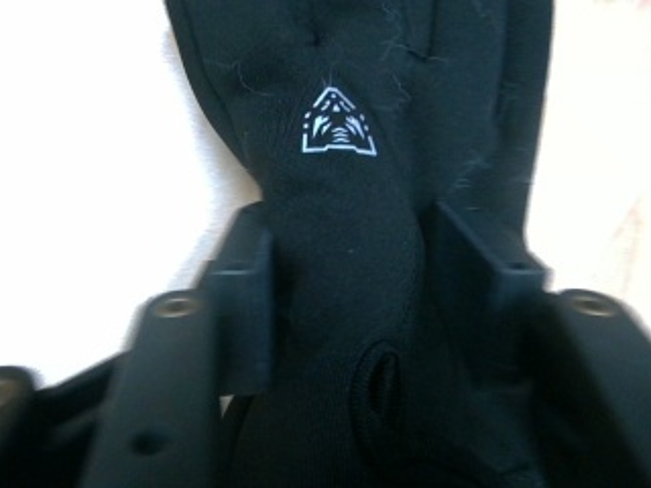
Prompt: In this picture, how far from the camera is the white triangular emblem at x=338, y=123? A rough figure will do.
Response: 0.09m, roughly.

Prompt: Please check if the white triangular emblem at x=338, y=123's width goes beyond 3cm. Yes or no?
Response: no

